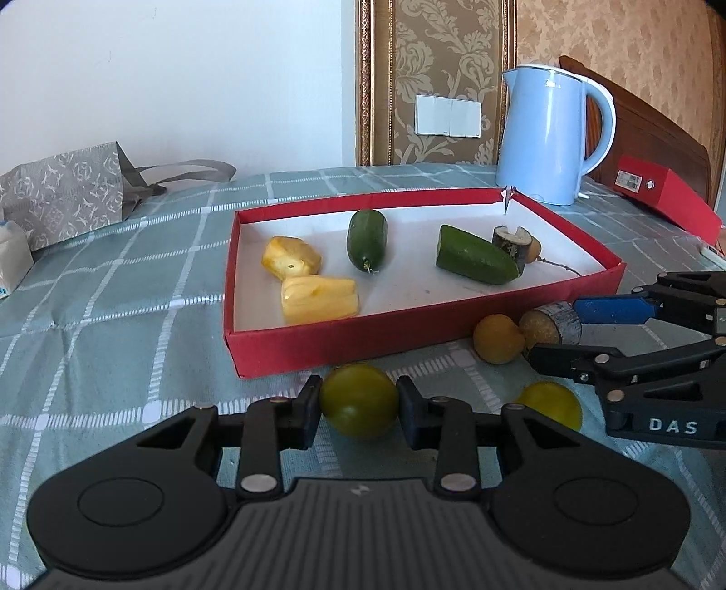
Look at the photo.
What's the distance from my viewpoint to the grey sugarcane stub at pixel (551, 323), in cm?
Around 17.5 cm.
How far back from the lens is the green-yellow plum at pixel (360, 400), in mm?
126 mm or so.
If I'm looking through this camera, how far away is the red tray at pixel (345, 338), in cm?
Its depth is about 17.6 cm.
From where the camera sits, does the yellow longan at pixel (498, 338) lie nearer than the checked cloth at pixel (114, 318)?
yes
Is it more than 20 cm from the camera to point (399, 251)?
yes
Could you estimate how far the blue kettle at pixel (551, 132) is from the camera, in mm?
About 429 mm.
